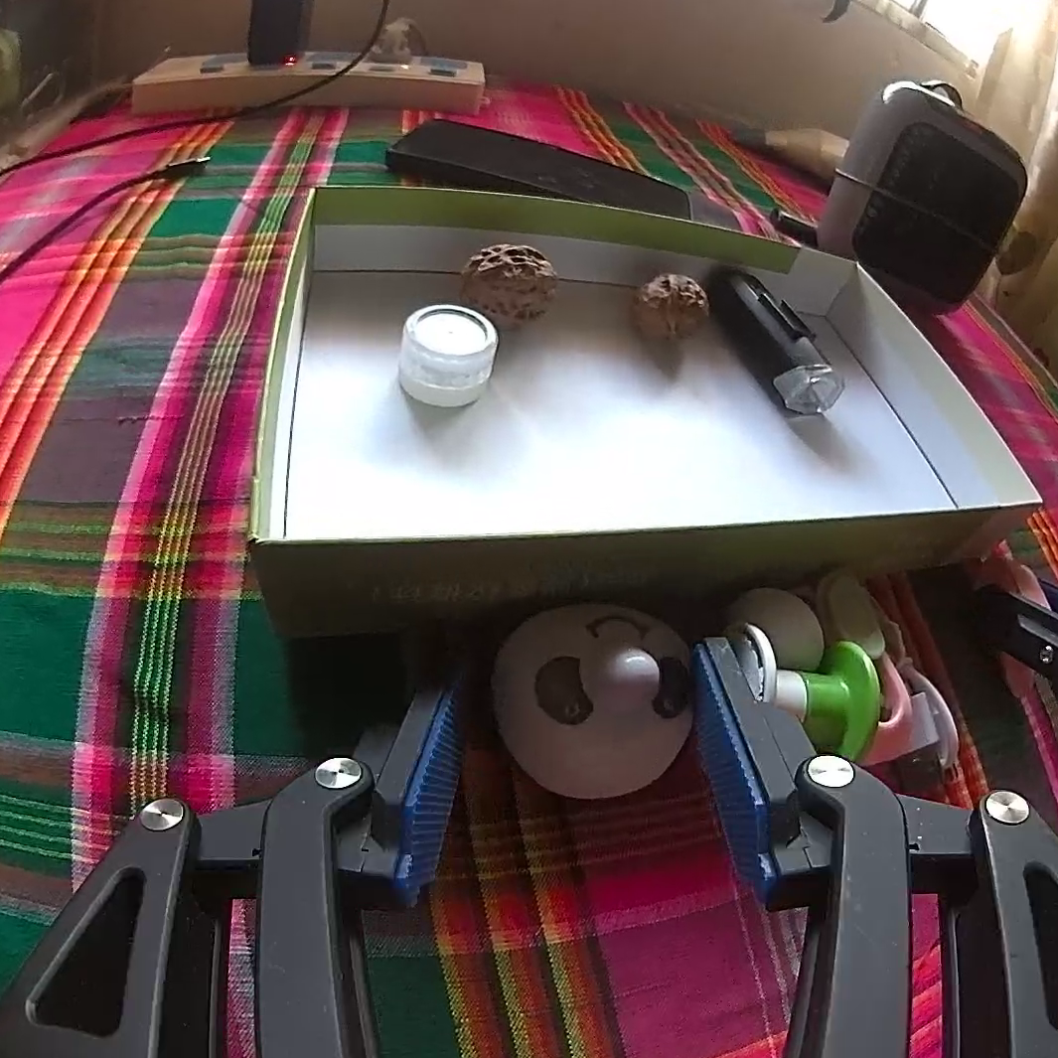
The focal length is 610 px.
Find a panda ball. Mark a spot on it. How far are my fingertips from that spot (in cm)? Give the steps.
Where the fingertips would meet: at (578, 658), depth ≈ 13.1 cm
Panda ball: at (596, 703), depth ≈ 10.8 cm
Forward = object depth − fingertip depth = 10.8 − 13.1 = -2.3 cm
Right of the fingertips ≈ 0.3 cm
Down from the fingertips ≈ 0.3 cm
Total distance = √(forward² + right² + down²) = √((-2.3)² + 0.3² + 0.3²) = 2.3 cm
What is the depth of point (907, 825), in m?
0.069
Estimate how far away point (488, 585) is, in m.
0.117
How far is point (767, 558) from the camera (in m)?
0.136
